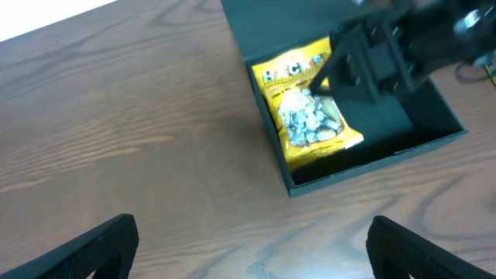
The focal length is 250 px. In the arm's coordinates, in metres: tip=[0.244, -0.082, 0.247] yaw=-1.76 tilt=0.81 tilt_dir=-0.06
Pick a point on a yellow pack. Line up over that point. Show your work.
Yellow pack: at (315, 132)
Where the gripper would land: (275, 231)
Gap right in the picture ~ 0.058 m
Gap up in the picture ~ 0.125 m
Picture right, in the arm's axes = (cos(yaw), sin(yaw)) = (cos(-1.76), sin(-1.76)) = (-0.188, -0.982)
Picture up, in the arm's axes = (-sin(yaw), cos(yaw)) = (0.982, -0.188)
Move = gap right * picture right + gap up * picture up = 0.058 * (-0.188, -0.982) + 0.125 * (0.982, -0.188) = (0.112, -0.080) m
New position = tip + move = (0.244, -0.082) + (0.112, -0.080) = (0.356, -0.162) m
Length of the move = sqrt(0.112**2 + (-0.080)**2) = 0.138 m
Lined up before the move (within 0.02 m)? 0.138 >= 0.02, so no
